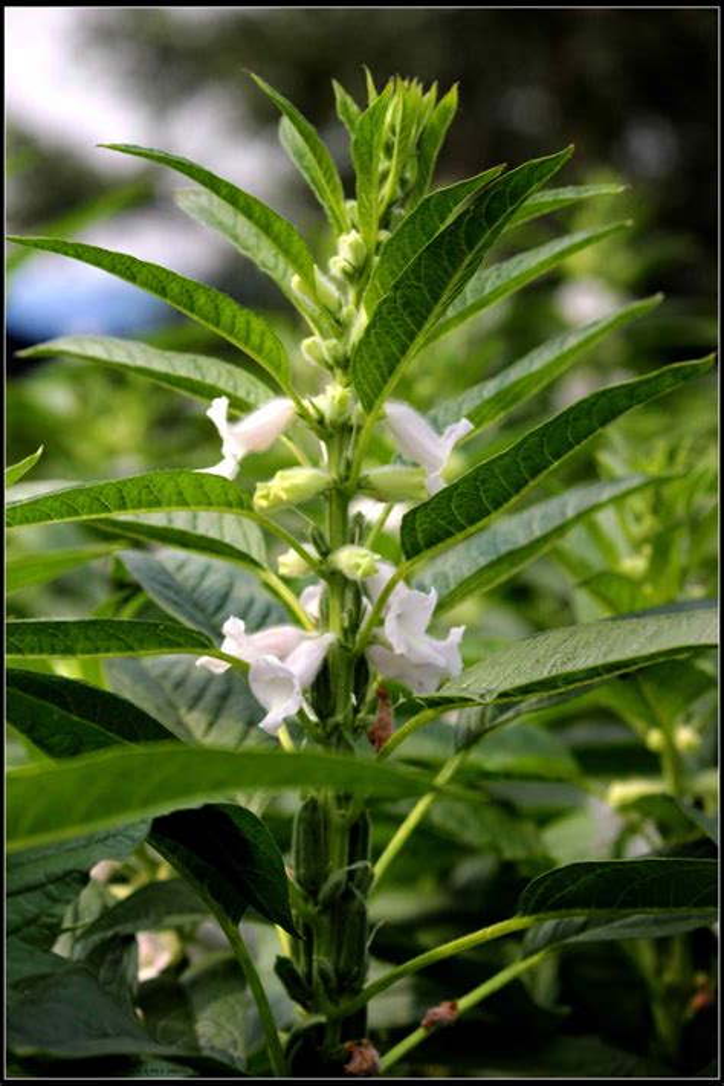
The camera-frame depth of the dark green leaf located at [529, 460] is 18.6 in.
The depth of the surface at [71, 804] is 14.9 in.
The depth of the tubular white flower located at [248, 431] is 20.5 in.
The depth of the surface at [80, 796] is 14.8 in.
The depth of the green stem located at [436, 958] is 18.7 in.
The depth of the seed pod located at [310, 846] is 19.4 in.
